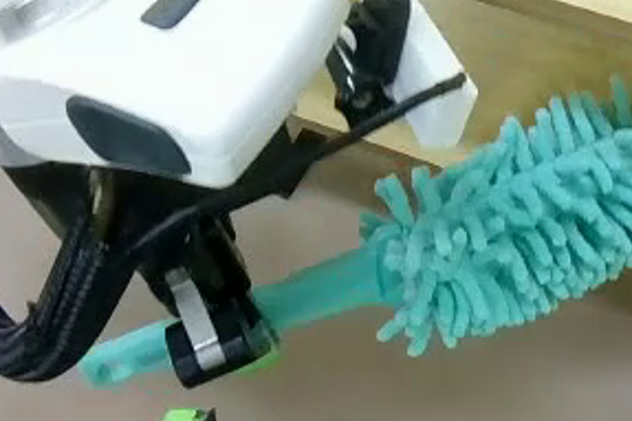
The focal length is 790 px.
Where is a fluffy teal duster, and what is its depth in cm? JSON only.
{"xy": [606, 190], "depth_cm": 36.7}
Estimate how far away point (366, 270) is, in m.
0.357
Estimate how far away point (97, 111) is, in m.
0.166
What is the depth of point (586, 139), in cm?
37.8
